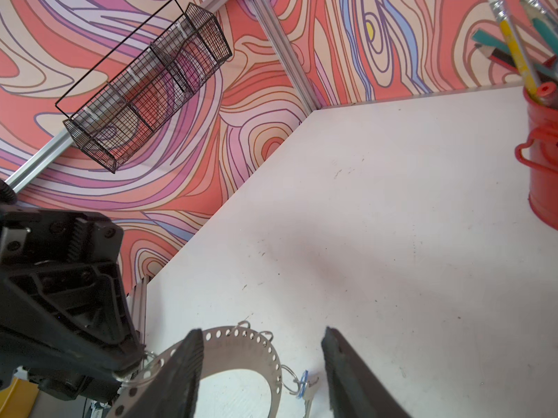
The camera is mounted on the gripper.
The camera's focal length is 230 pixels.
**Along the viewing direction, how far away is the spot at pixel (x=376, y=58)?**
The depth is 0.528 meters.

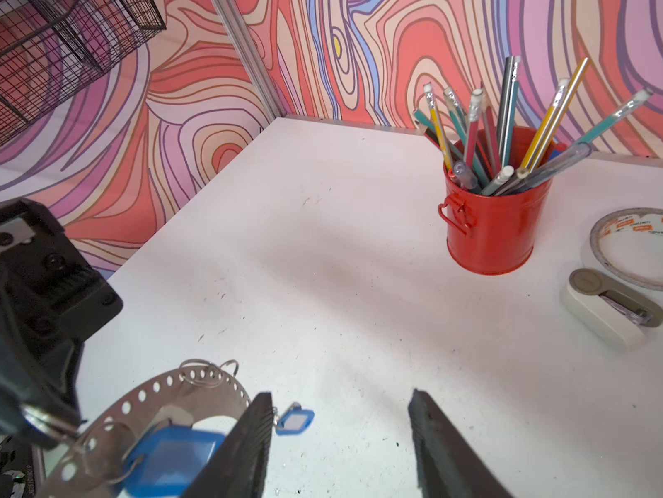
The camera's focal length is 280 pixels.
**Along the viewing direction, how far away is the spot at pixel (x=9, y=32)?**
The depth is 0.418 meters.

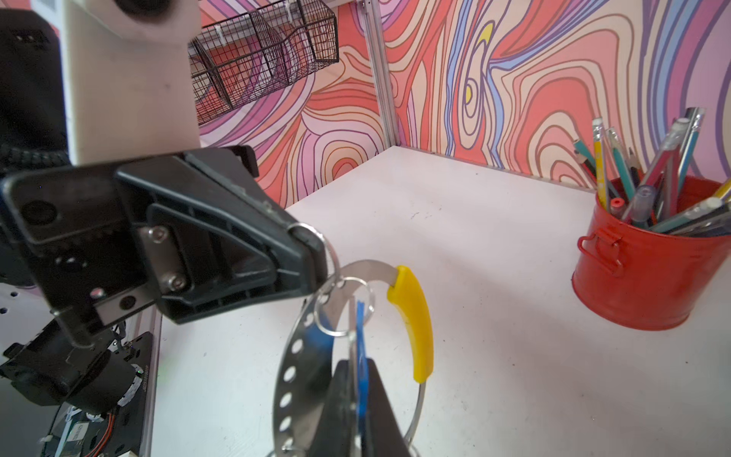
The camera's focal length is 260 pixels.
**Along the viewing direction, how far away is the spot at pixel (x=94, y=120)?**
The depth is 0.098 meters.

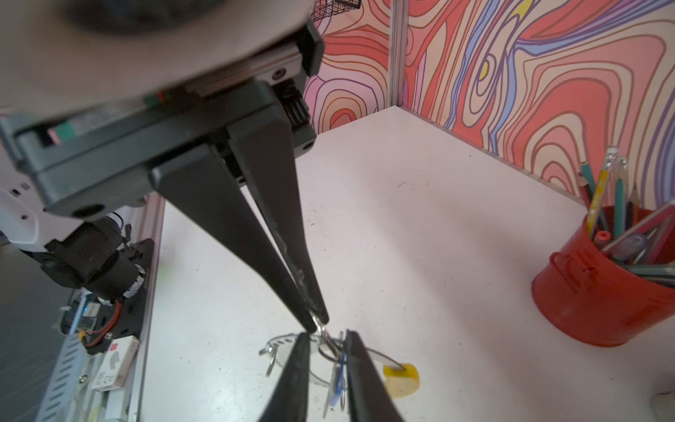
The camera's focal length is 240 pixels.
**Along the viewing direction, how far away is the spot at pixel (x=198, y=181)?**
The depth is 0.072 meters.

